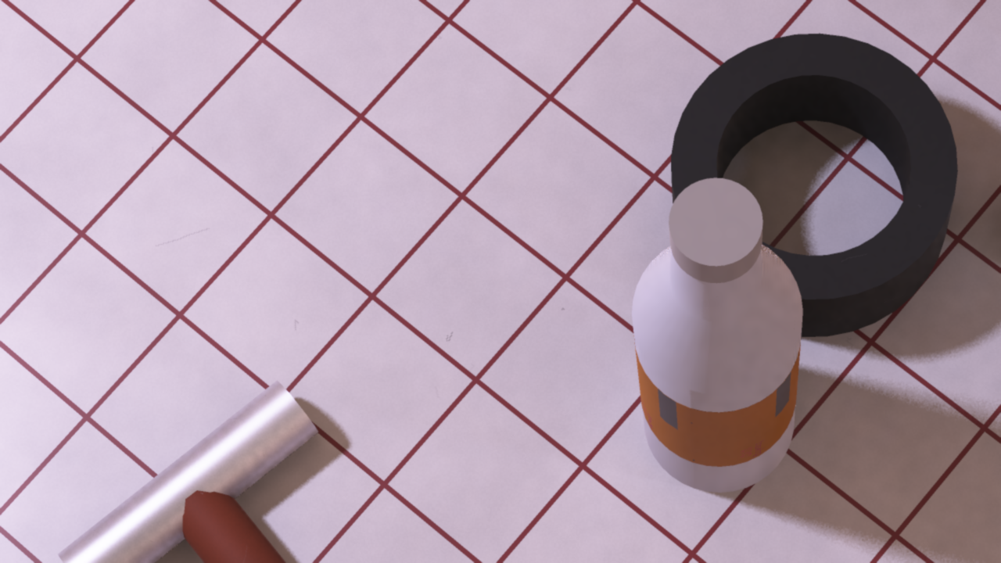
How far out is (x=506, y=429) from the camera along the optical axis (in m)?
1.096

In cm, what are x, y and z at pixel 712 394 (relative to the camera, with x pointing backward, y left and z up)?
(-95.1, -7.4, -3.9)

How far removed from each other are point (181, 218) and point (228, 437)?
0.109m

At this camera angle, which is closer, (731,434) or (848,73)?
(731,434)

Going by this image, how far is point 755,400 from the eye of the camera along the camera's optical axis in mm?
968

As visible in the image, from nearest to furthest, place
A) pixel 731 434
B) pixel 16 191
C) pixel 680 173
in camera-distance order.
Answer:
pixel 731 434
pixel 680 173
pixel 16 191

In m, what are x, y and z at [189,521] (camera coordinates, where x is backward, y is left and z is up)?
(-1.070, 0.122, -0.094)

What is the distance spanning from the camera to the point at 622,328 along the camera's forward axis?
3.627 ft

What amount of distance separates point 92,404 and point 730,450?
26.9cm

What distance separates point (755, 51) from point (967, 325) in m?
0.139

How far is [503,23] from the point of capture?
1153mm

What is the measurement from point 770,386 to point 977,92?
0.224 meters

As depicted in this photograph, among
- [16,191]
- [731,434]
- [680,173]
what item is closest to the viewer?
[731,434]

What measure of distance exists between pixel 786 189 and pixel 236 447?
0.814 feet

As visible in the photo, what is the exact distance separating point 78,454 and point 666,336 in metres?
0.289

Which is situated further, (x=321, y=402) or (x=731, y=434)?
(x=321, y=402)

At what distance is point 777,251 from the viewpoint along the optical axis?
106.0cm

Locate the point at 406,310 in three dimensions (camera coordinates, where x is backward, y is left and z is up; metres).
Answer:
(-1.115, 0.039, -0.012)

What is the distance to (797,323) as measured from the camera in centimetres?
95.2

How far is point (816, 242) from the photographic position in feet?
3.644

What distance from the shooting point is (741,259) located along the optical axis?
0.868m

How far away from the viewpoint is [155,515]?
1068 mm
